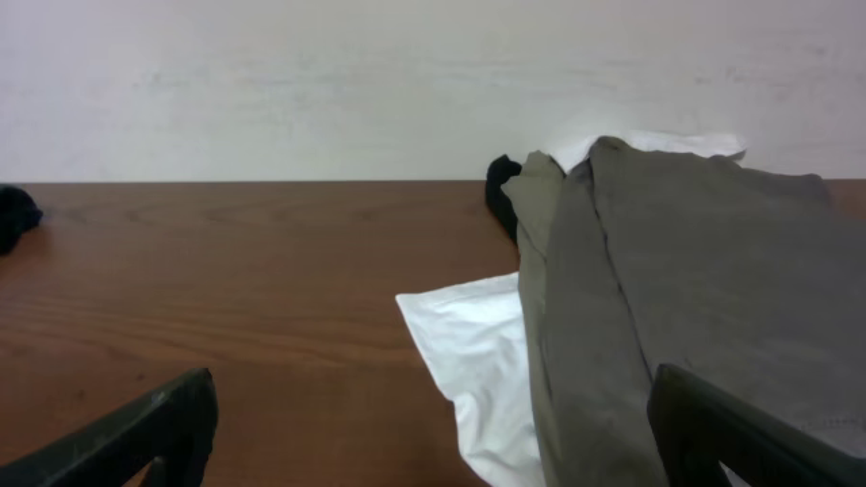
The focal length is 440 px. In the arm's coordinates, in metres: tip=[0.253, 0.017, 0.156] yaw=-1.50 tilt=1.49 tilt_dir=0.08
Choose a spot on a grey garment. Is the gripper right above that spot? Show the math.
Grey garment: at (677, 298)
Going straight down, the gripper lands: below the picture
Error right in the picture ≈ 0.173 m
Error up in the picture ≈ 0.194 m
Picture right, in the arm's axes = (cos(yaw), sin(yaw)) = (cos(-1.50), sin(-1.50)) = (0.071, -0.997)
Picture up, in the arm's axes = (-sin(yaw), cos(yaw)) = (0.997, 0.071)
Move = error right × picture right + error up × picture up = 0.173 × (0.071, -0.997) + 0.194 × (0.997, 0.071) = (0.206, -0.159) m
Target = tip + move = (0.253, 0.017) + (0.206, -0.159) = (0.459, -0.142) m
Distance to move = √(0.206² + (-0.159)²) = 0.260 m
Lined up (within 0.02 m)? 0.260 ≥ 0.02, so no
